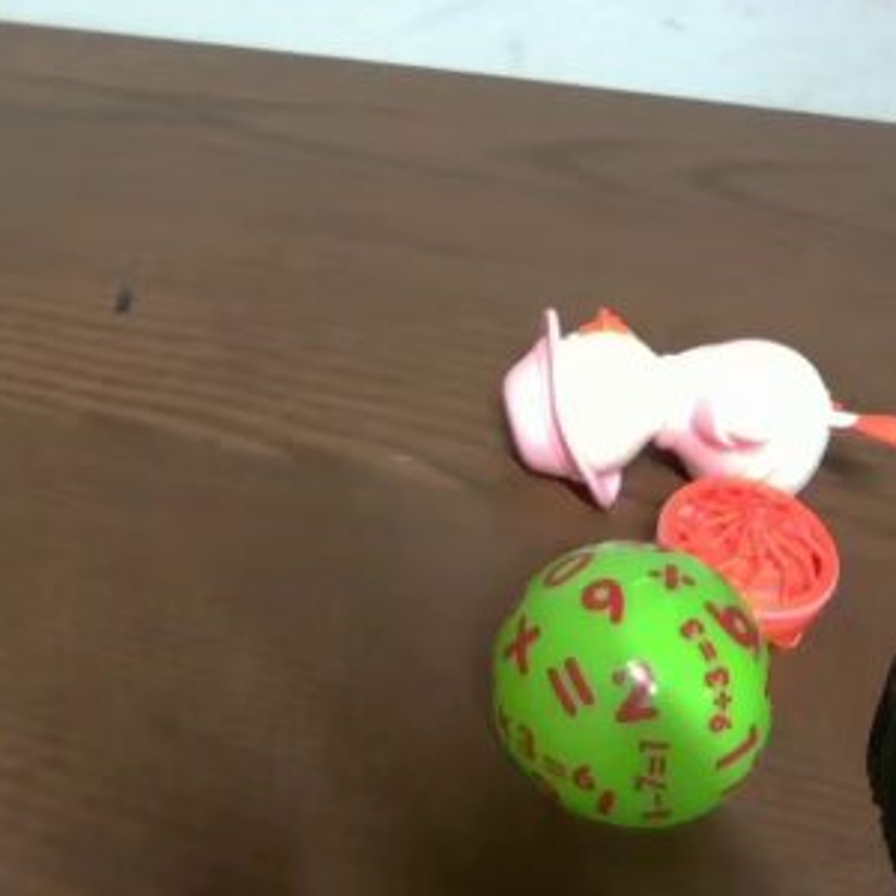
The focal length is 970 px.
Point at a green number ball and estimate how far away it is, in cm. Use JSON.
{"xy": [631, 646], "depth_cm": 20.7}
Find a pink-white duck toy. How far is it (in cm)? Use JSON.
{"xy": [724, 401], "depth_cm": 30.2}
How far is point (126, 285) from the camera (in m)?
0.415
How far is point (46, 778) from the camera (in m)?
0.244
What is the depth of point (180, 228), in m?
0.453
